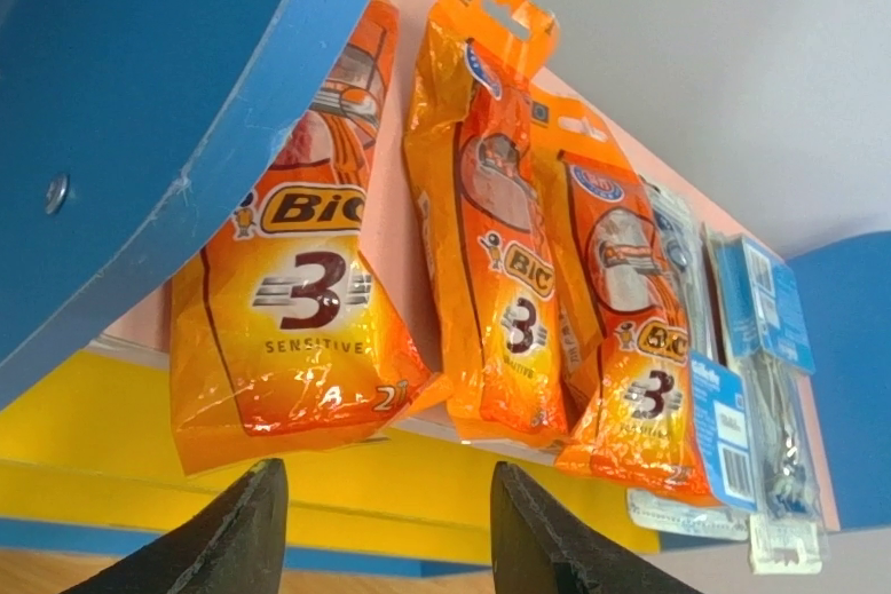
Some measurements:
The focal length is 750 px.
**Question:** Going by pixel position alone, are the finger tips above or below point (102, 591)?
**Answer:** above

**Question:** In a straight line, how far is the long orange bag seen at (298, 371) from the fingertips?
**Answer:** ~4.0cm

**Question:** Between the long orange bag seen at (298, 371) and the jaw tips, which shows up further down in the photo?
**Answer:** the jaw tips

